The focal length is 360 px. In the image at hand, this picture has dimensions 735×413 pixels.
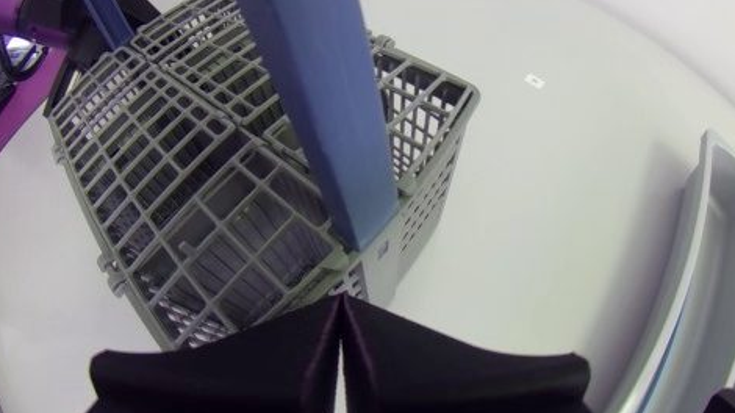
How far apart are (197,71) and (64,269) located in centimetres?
24.7

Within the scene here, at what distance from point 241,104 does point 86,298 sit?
23.1cm

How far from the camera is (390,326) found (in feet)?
0.241

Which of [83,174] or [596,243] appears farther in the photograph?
[596,243]

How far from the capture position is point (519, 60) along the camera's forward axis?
0.319 metres

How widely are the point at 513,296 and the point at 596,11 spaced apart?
0.445 m

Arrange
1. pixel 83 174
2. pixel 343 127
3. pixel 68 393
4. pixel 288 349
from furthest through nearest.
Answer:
pixel 68 393, pixel 83 174, pixel 343 127, pixel 288 349

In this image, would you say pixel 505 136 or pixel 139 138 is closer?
pixel 139 138

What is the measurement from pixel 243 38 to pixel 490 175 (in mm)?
192

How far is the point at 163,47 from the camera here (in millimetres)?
160

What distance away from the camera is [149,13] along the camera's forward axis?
20.0cm

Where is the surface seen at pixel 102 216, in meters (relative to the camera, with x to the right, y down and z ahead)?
(-0.108, 0.004, 0.116)

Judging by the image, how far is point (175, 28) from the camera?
172 millimetres

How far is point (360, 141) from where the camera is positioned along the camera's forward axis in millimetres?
93

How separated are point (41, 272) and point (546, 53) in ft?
1.864

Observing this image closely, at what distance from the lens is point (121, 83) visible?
0.148 metres

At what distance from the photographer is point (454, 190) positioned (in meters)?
0.250

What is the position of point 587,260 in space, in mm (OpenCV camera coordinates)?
(156, 37, 216)

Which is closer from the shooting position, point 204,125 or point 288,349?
point 288,349

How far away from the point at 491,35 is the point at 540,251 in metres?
0.248

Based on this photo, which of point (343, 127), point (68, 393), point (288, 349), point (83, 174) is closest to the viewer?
point (288, 349)

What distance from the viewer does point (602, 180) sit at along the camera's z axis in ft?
0.807

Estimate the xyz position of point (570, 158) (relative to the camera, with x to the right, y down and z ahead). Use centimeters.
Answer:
(16.7, -3.9, 25.7)
